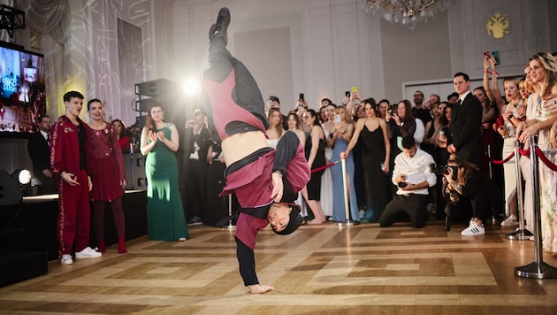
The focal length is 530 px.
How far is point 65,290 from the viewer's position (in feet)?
11.7

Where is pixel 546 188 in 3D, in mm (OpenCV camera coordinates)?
(1870, 219, 3689)

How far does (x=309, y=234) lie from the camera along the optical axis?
18.2 ft

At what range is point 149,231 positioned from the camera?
19.0ft

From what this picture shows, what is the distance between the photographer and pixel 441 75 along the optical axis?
33.4ft

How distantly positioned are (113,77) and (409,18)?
5241 mm

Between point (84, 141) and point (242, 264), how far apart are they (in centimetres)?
254

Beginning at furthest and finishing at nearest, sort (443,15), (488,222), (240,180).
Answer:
(443,15), (488,222), (240,180)

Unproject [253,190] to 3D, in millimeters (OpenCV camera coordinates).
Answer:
(-140, 184, 2938)

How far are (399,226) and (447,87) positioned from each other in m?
5.23

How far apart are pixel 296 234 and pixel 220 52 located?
313cm

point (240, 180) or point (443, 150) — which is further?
point (443, 150)

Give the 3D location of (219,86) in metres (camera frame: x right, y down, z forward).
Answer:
(-0.32, -0.39, 2.89)

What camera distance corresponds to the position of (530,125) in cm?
386

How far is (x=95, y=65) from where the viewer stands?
9078 mm

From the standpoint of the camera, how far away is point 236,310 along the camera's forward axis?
280cm

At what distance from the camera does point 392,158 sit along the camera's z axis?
636 centimetres

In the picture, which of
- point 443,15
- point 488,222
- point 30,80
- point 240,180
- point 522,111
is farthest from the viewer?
point 443,15

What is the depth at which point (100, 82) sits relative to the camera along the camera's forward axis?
9188 mm

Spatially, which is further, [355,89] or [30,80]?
[30,80]

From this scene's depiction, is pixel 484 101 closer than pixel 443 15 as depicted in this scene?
Yes

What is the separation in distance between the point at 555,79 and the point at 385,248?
1.83m

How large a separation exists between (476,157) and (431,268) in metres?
2.11
